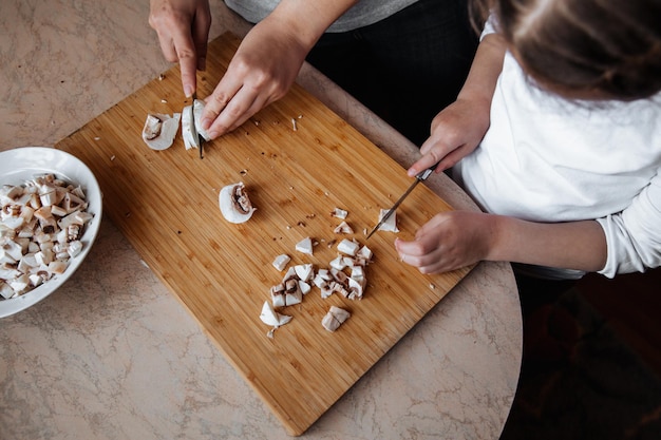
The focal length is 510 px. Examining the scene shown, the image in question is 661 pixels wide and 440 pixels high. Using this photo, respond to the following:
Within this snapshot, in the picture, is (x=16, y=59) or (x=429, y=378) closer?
(x=429, y=378)

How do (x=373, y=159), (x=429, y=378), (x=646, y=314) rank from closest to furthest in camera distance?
(x=429, y=378) < (x=373, y=159) < (x=646, y=314)

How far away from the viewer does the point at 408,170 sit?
88 centimetres

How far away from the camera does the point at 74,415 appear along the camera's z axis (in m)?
0.71

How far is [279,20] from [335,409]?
0.68 meters

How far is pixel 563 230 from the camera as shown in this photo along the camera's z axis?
84cm

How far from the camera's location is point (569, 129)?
0.79 metres

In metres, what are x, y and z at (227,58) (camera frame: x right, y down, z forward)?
(-0.20, -0.32, 1.00)

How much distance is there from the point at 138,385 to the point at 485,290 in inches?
21.4

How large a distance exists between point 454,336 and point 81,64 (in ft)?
2.87

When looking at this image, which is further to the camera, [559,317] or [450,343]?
[559,317]

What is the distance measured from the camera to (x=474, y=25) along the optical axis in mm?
1029

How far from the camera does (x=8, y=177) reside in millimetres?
836

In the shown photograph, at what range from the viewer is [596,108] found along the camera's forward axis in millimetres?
728

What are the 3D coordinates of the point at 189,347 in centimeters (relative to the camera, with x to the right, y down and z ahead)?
(-21, 19, 76)

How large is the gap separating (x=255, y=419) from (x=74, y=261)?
35cm

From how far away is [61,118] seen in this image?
95 centimetres

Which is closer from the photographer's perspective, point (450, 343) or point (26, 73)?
point (450, 343)

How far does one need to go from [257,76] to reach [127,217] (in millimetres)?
325

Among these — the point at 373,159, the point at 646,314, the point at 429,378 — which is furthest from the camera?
the point at 646,314

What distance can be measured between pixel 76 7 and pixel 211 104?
0.46 metres

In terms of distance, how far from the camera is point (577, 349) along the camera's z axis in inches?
60.8

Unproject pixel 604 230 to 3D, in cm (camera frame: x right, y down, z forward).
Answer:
(45, 2, 84)
